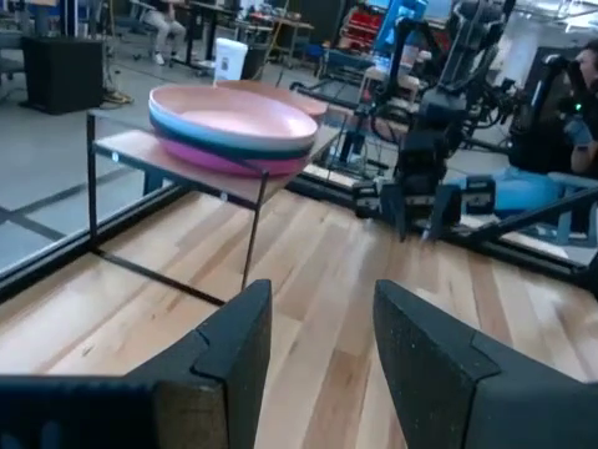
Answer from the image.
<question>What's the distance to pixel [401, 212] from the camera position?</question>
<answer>~52.4 cm</answer>
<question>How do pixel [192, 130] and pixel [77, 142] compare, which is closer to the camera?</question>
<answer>Pixel [192, 130]</answer>
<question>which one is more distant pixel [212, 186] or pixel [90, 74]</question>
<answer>Pixel [90, 74]</answer>
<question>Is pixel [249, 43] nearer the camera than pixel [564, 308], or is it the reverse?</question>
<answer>Pixel [564, 308]</answer>
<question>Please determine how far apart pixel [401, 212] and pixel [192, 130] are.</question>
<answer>~28.1 cm</answer>
